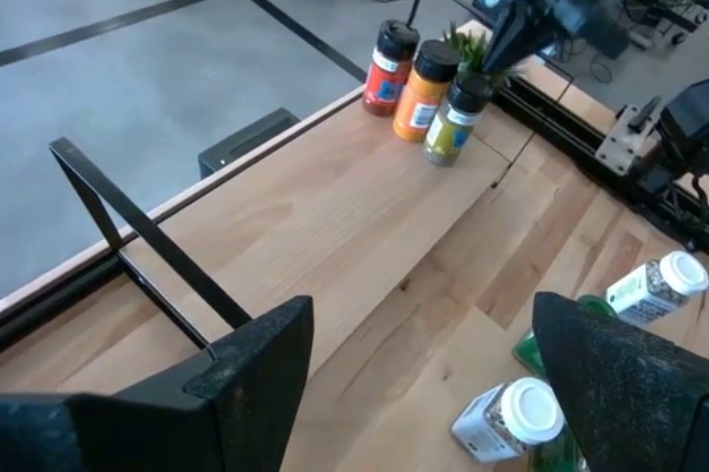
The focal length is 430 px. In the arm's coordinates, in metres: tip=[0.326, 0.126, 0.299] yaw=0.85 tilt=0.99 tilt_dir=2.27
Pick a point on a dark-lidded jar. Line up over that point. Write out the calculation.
Dark-lidded jar: at (472, 88)
Going straight down, the gripper lands: below the image
Error right in the image: about 0.117 m
Error up in the image: about 0.326 m
Image right, in the arm's axes = (cos(yaw), sin(yaw)) = (cos(0.85), sin(0.85)) = (0.660, 0.751)
Image up, in the arm's axes = (-sin(yaw), cos(yaw)) = (-0.751, 0.660)
Move = error right * image right + error up * image up = 0.117 * (0.660, 0.751) + 0.326 * (-0.751, 0.660) = (-0.168, 0.303) m
Goal = tip + move = (0.326, 0.126) + (-0.168, 0.303) = (0.158, 0.429) m
Distance to move = sqrt((-0.168)^2 + 0.303^2) = 0.346 m
Lined up already (within 0.02 m)? 0.346 >= 0.02, so no
